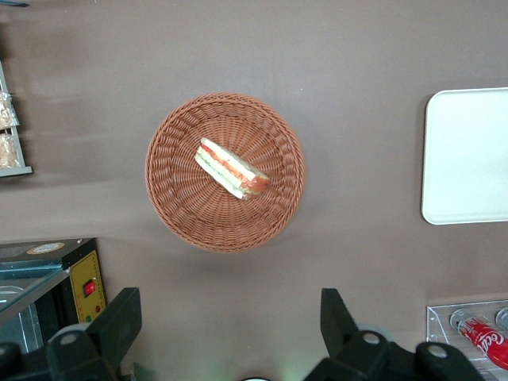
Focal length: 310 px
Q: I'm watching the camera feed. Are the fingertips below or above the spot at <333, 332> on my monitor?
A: Above.
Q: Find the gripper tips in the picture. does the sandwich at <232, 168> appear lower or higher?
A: Higher.
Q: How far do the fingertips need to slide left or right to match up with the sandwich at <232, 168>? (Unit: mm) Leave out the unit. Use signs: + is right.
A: -25
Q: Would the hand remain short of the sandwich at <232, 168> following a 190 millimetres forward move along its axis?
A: Yes.
